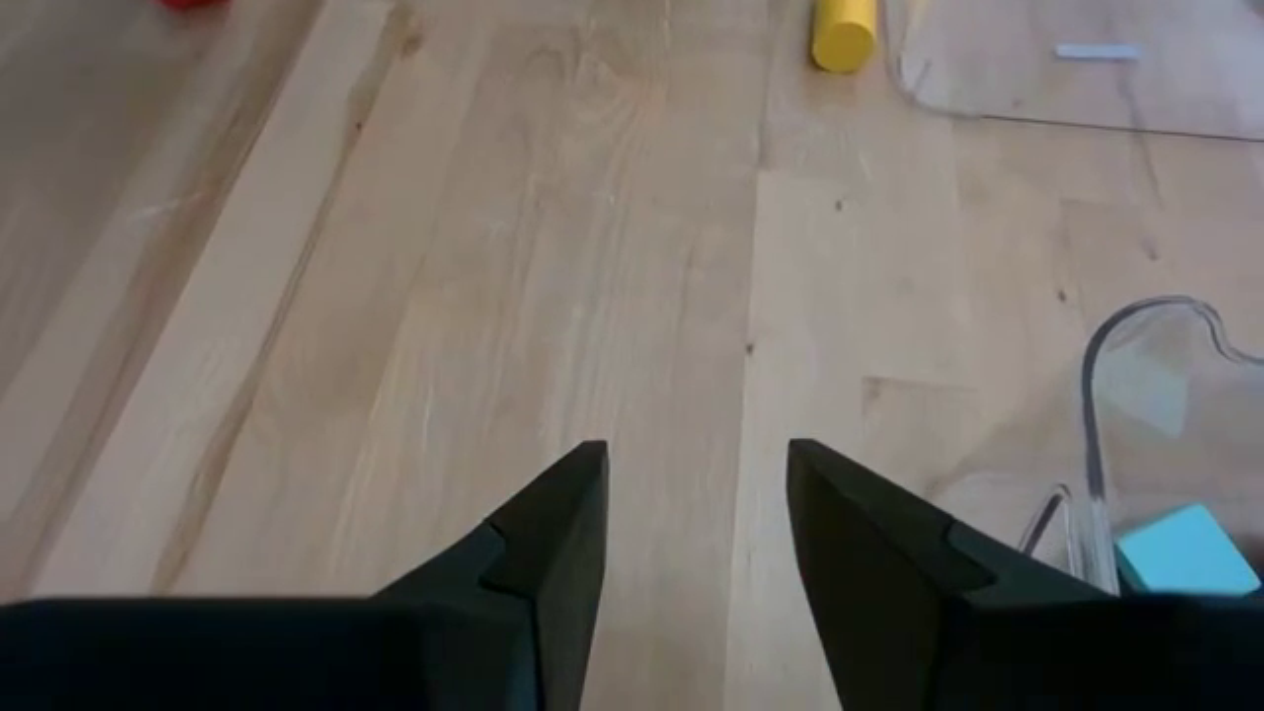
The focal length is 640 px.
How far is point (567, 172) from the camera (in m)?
0.294
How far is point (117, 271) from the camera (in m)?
0.267
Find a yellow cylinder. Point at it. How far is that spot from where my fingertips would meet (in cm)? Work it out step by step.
Where the fingertips would meet: at (698, 470), depth ≈ 10.9 cm
Yellow cylinder: at (844, 50), depth ≈ 31.3 cm
Forward = object depth - fingertip depth = 31.3 - 10.9 = 20.4 cm
Right of the fingertips ≈ 9.1 cm
Down from the fingertips ≈ -17.1 cm
Straight-line distance = √(forward² + right² + down²) = √(20.4² + 9.1² + (-17.1)²) = 28.1 cm
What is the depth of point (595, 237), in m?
0.279
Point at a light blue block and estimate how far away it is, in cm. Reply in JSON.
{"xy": [1178, 553], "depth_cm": 20.6}
